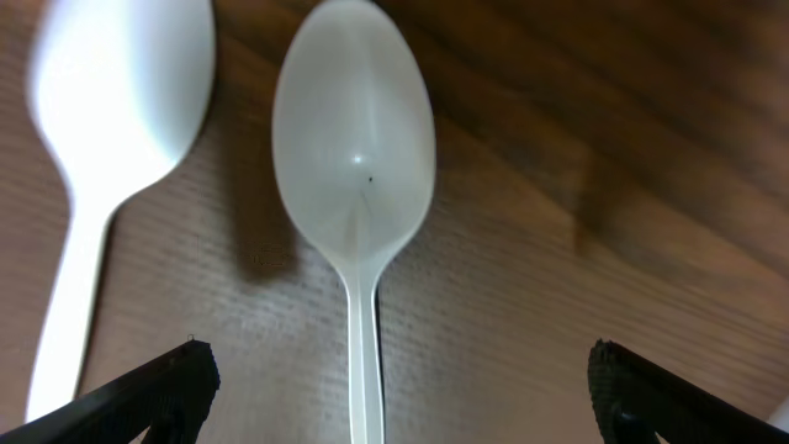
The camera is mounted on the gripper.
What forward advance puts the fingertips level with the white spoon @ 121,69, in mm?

32

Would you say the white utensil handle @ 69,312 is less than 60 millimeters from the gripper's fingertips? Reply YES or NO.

NO

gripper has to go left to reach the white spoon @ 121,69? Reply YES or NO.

YES

